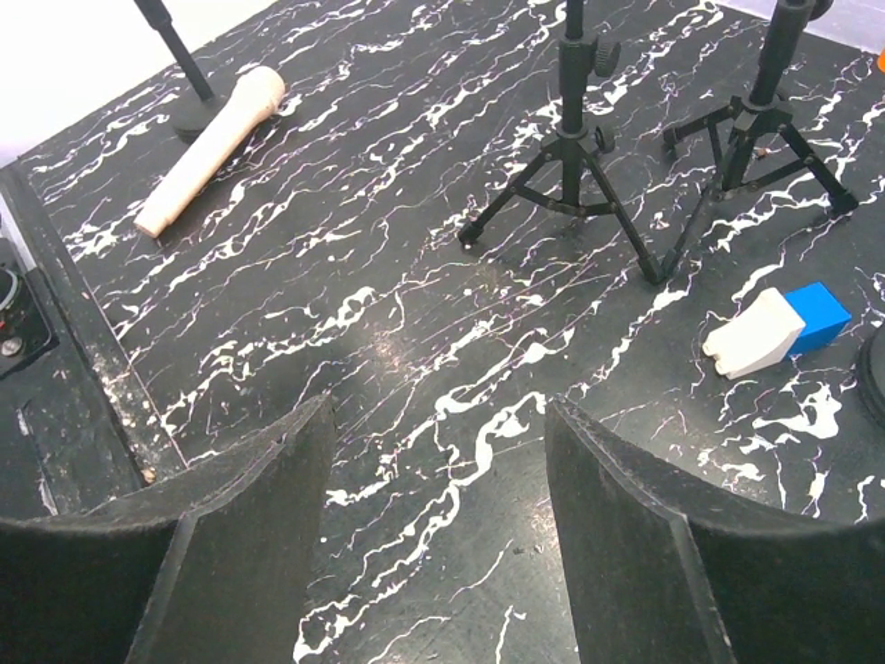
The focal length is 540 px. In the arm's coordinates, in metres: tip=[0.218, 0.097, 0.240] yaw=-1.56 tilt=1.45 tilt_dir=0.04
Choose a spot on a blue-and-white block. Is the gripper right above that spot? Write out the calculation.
Blue-and-white block: pixel (799, 321)
Where the gripper would land: (505, 566)
Offset right in the picture: about 0.193 m
Offset up in the picture: about 0.125 m
Picture right, in the arm's axes = (cos(yaw), sin(yaw)) = (cos(-1.56), sin(-1.56)) = (0.011, -1.000)
Picture up, in the arm's axes = (-sin(yaw), cos(yaw)) = (1.000, 0.011)
Move = offset right * picture right + offset up * picture up = 0.193 * (0.011, -1.000) + 0.125 * (1.000, 0.011) = (0.127, -0.192) m
Goal = tip + move = (0.218, 0.097) + (0.127, -0.192) = (0.345, -0.095) m
Length of the move = sqrt(0.127^2 + (-0.192)^2) = 0.230 m
Lined up (within 0.02 m)? 0.230 >= 0.02, so no
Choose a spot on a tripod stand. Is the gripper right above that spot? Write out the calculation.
Tripod stand: pixel (570, 145)
Where the gripper would land: (505, 566)
Offset right in the picture: about 0.071 m
Offset up in the picture: about 0.262 m
Picture right, in the arm's axes = (cos(yaw), sin(yaw)) = (cos(-1.56), sin(-1.56)) = (0.011, -1.000)
Picture up, in the arm's axes = (-sin(yaw), cos(yaw)) = (1.000, 0.011)
Move = offset right * picture right + offset up * picture up = 0.071 * (0.011, -1.000) + 0.262 * (1.000, 0.011) = (0.263, -0.068) m
Goal = tip + move = (0.218, 0.097) + (0.263, -0.068) = (0.481, 0.029) m
Length of the move = sqrt(0.263^2 + (-0.068)^2) = 0.272 m
Lined up (within 0.02 m)? 0.272 >= 0.02, so no
